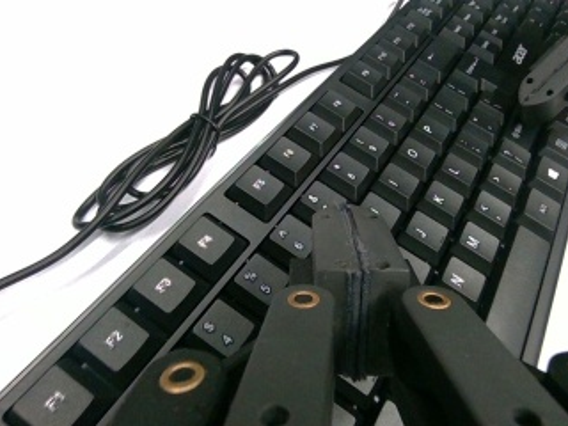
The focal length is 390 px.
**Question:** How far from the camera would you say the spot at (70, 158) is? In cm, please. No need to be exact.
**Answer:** 17 centimeters

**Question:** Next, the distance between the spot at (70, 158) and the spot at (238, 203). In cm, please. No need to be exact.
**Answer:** 8 centimeters

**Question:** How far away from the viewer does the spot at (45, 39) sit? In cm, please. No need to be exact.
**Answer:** 20 centimeters

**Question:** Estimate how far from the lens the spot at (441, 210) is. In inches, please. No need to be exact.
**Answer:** 6 inches

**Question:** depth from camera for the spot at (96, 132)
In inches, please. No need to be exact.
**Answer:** 7 inches

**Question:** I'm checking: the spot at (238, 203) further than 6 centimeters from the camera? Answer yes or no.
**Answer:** yes

